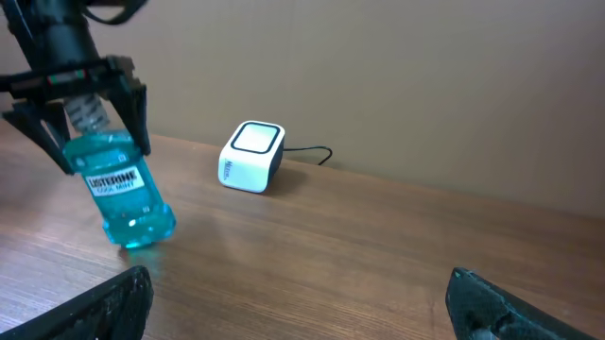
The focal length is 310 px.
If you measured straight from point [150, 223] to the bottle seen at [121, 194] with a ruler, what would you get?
Roughly 1.9 inches.
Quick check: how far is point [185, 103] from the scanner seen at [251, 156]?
Roughly 11.6 inches.
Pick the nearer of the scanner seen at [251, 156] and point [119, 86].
Point [119, 86].
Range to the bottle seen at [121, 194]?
Roughly 12.8 inches.
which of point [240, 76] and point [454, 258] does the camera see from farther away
Point [240, 76].
